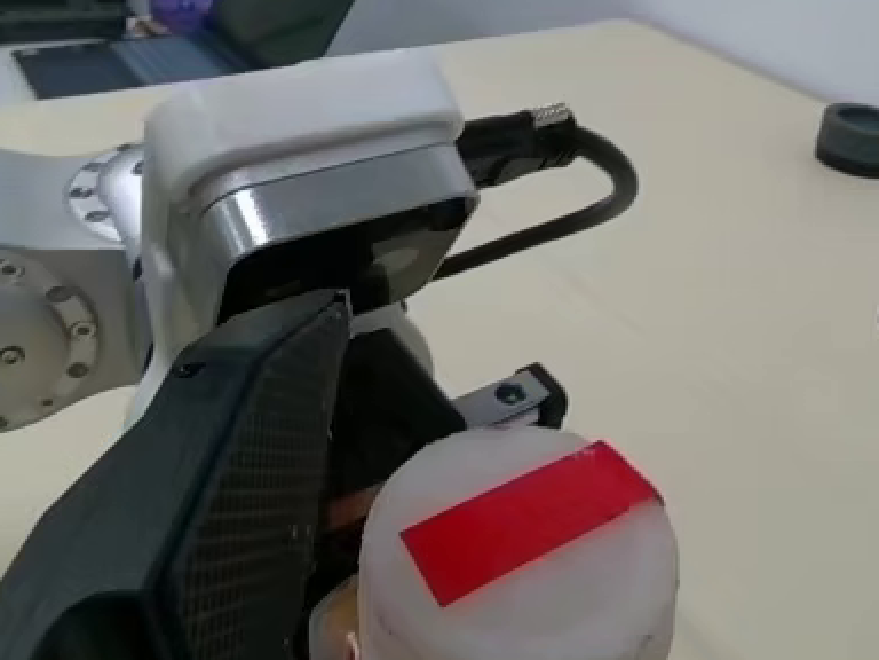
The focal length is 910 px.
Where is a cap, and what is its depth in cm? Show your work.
Pixel: (518, 571)
Edges: (360, 603), (674, 603)
Size in pixels = 674 - 360 = 314 px
True size ≈ 3.7 cm
Distance = focal length * true size / size in pixels = 910 * 3.7 / 314 = 10.7 cm
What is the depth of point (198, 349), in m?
0.080
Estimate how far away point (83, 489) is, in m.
0.065
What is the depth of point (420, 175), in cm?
14.0
